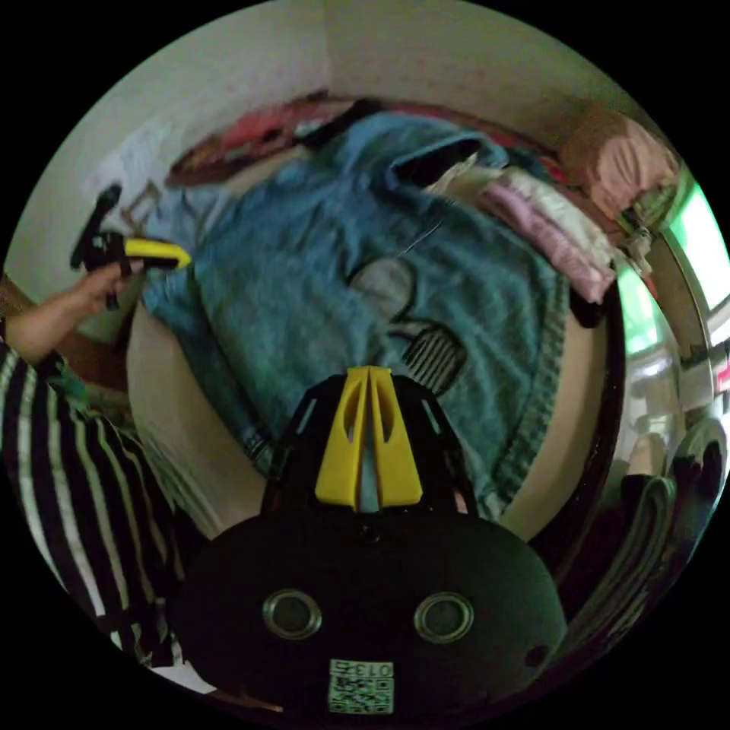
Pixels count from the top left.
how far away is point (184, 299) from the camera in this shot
Close to 26.5 centimetres.
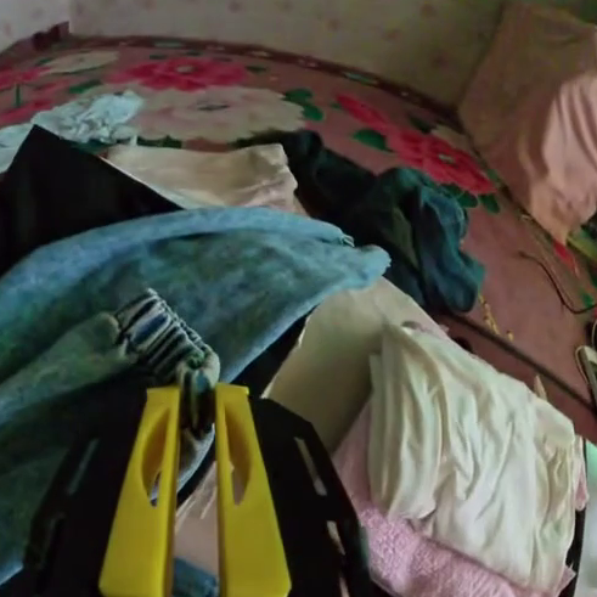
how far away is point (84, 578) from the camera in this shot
Close to 4.0 centimetres.
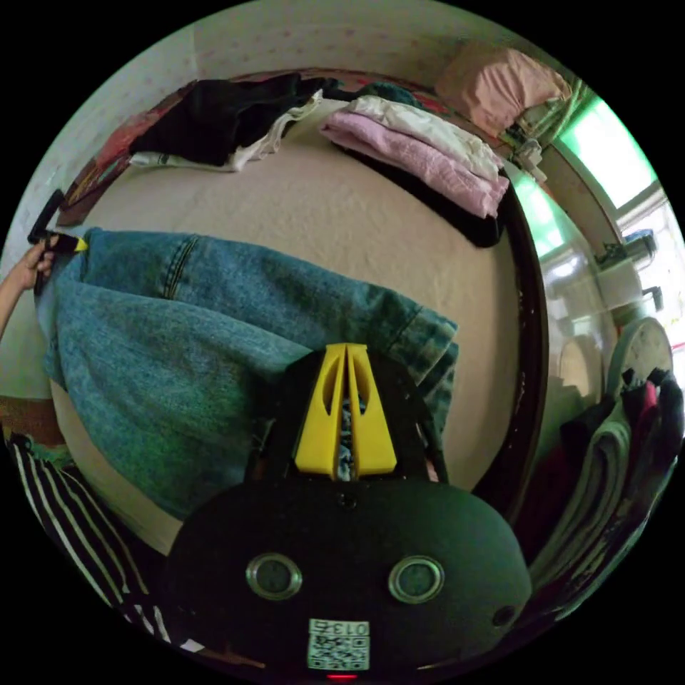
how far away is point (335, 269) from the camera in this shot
Close to 20.6 centimetres.
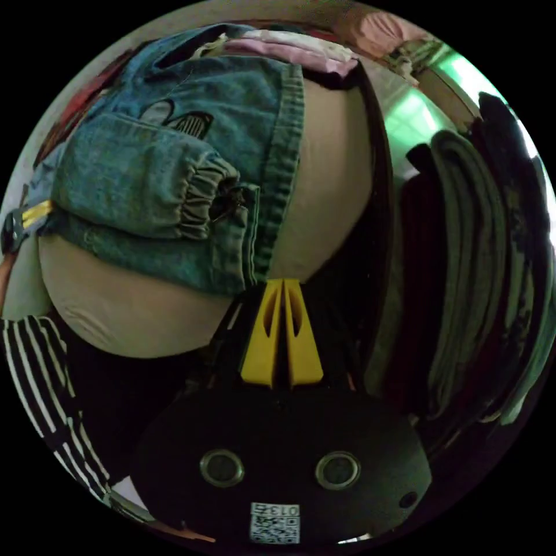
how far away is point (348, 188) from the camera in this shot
Close to 22.4 centimetres.
